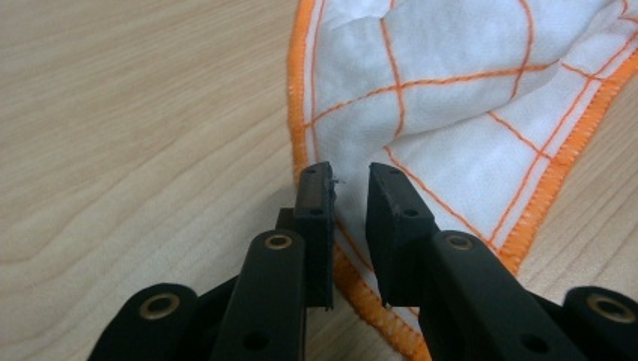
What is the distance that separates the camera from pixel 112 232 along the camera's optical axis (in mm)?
111

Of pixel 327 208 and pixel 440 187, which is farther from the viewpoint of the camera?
pixel 440 187

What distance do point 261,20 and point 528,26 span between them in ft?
0.376

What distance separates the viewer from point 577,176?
125 millimetres

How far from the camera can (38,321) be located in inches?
3.88

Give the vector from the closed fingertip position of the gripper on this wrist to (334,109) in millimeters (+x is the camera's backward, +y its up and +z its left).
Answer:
(-6, 34, 4)

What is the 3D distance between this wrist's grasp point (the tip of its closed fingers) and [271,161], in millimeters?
33

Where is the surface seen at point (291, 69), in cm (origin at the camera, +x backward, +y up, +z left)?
(-14.3, 4.9, 1.2)

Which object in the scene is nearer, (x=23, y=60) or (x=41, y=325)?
(x=41, y=325)

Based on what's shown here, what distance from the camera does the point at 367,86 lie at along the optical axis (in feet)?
0.394

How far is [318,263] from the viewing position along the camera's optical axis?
0.076 meters

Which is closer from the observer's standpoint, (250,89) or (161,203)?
(161,203)

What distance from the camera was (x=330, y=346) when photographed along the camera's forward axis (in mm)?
98

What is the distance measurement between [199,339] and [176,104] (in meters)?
0.104

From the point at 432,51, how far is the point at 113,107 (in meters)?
0.130

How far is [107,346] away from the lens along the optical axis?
0.049 m

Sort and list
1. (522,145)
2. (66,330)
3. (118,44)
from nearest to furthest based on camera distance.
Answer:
(66,330)
(522,145)
(118,44)

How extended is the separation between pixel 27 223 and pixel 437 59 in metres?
0.159

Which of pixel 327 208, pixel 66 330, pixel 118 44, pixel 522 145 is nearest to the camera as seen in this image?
pixel 327 208

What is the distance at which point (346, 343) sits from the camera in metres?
0.099

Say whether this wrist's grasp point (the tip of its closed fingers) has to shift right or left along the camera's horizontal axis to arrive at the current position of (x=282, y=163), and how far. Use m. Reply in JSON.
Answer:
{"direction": "left", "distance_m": 0.024}

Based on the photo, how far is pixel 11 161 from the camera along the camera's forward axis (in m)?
0.121

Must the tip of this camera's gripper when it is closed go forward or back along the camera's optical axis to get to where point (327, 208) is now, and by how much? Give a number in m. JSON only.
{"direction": "back", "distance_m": 0.037}

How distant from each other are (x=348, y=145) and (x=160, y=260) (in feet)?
0.241

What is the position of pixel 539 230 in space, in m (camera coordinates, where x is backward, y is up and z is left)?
(-0.115, -0.018, -0.078)

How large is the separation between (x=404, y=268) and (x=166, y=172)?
9.2 cm

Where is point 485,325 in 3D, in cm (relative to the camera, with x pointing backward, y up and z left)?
(-4.8, -2.1, -2.5)
